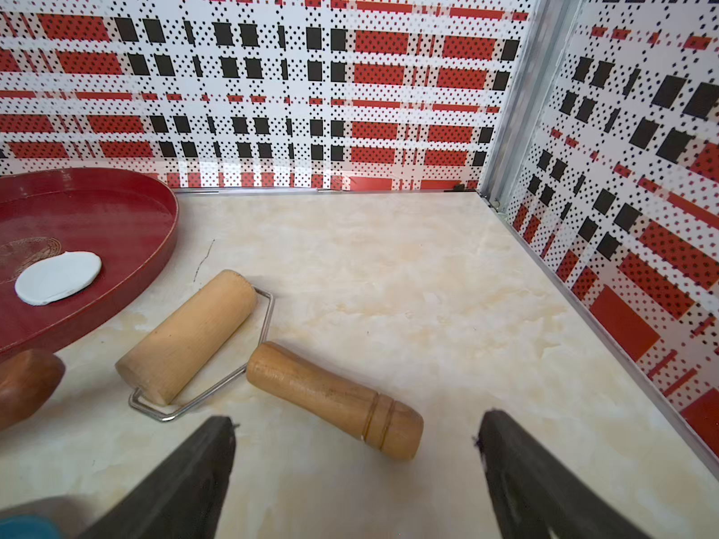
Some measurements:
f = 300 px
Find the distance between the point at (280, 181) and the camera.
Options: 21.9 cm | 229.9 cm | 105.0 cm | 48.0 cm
48.0 cm
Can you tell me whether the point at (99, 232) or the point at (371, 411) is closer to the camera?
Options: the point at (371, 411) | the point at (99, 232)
the point at (371, 411)
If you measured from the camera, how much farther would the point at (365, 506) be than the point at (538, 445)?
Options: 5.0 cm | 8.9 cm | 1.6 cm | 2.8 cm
8.9 cm
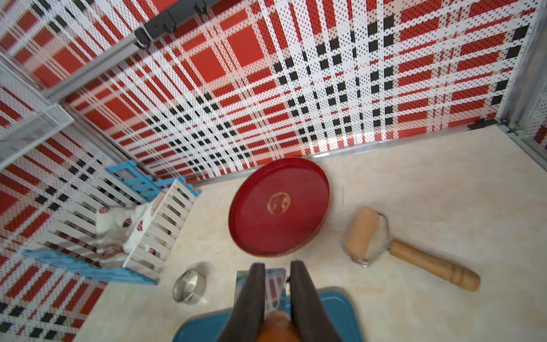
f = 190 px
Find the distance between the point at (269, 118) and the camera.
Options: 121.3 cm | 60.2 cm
60.2 cm
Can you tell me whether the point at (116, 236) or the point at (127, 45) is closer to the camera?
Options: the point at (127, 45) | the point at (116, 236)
the point at (127, 45)
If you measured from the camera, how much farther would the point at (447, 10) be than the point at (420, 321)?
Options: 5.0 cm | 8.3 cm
8.3 cm
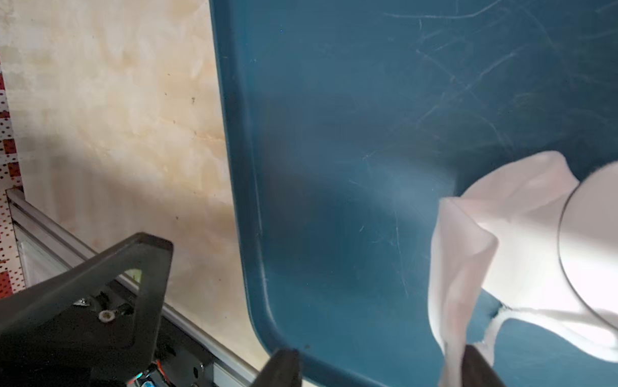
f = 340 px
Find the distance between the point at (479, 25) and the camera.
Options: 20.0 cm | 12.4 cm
12.4 cm
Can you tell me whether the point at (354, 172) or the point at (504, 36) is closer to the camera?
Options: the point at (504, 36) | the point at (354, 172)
the point at (504, 36)
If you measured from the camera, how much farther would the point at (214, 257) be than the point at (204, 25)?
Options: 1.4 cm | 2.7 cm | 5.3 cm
5.3 cm
